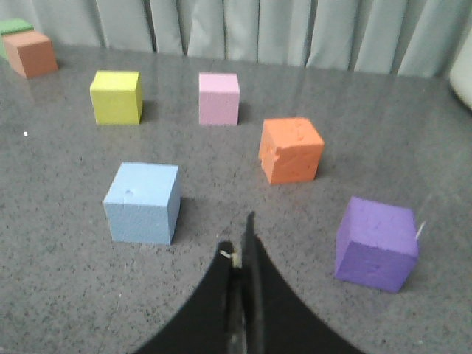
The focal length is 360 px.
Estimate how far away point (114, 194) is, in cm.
35.0
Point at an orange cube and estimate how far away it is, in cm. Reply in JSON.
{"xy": [292, 145], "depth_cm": 42.4}
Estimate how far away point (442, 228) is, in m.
0.42
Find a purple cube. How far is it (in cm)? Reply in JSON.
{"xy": [376, 240], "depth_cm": 32.2}
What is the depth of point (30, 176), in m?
0.45
